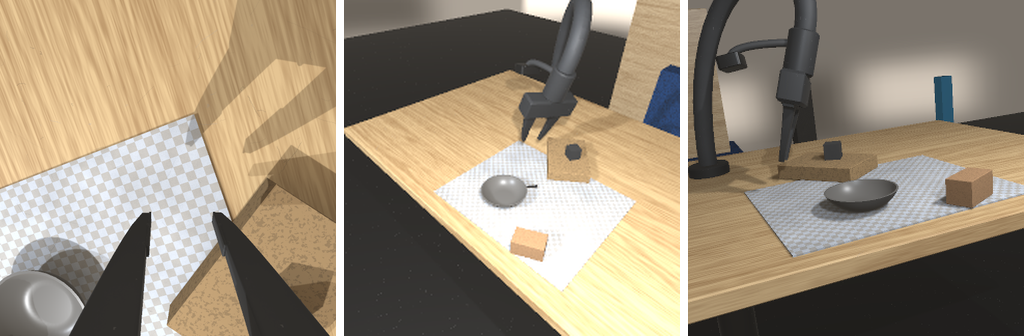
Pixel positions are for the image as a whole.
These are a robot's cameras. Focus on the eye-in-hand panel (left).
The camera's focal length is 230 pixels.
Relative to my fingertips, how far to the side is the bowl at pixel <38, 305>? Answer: From here, 15.9 centimeters left.
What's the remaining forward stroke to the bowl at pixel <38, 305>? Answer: Estimated 3.3 centimeters.
